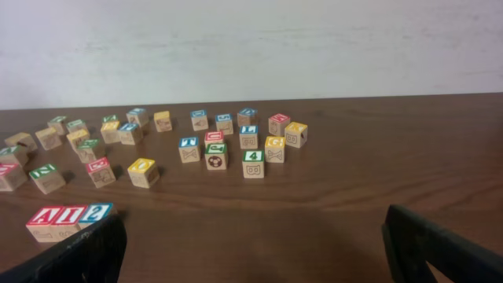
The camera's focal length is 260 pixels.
The span of the cube at (295, 130) from edge to edge is 3.9 cm.
Of the cube at (295, 130) and the block at (142, 170), the camera is closer to the block.
The estimated distance from the cube at (295, 130) to the block at (142, 170) is 24.6 cm.
